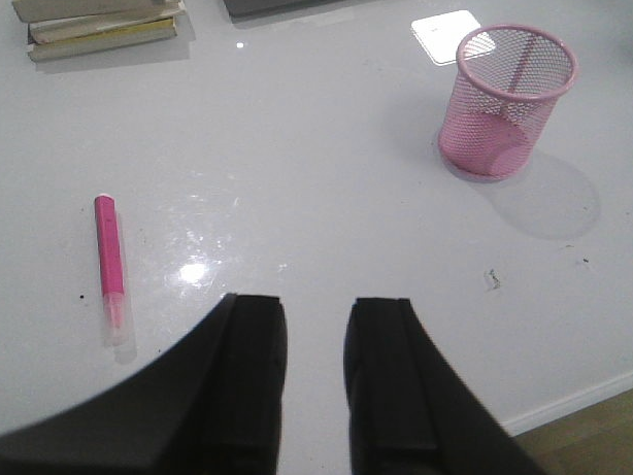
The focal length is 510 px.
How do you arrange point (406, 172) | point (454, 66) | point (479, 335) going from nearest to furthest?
point (479, 335)
point (406, 172)
point (454, 66)

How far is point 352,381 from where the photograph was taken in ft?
0.336

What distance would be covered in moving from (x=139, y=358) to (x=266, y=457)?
310mm

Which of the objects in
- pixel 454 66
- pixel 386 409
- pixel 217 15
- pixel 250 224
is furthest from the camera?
pixel 217 15

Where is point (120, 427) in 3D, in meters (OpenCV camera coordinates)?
(-0.026, 0.025, 0.069)

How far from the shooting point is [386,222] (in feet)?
1.374

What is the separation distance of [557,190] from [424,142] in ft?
0.394

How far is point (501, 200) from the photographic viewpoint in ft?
1.409

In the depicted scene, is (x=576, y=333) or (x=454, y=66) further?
(x=454, y=66)

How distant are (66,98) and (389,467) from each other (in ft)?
1.727

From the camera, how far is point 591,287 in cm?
38.5

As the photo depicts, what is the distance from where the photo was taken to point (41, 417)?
1.109 feet

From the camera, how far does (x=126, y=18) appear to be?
524 millimetres

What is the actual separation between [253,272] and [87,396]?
5.45 inches

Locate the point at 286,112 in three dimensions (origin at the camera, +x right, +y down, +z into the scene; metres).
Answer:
(-0.030, -0.121, 0.489)

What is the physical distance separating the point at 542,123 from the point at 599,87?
0.160 m

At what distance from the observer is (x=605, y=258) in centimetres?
39.9

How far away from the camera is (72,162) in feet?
1.499

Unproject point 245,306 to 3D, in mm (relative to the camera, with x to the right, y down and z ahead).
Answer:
(-15, 15, 112)

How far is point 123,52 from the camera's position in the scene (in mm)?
539

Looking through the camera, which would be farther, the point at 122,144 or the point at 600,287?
the point at 122,144

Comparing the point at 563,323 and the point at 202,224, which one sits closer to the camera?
the point at 563,323

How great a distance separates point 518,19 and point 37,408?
0.587 metres
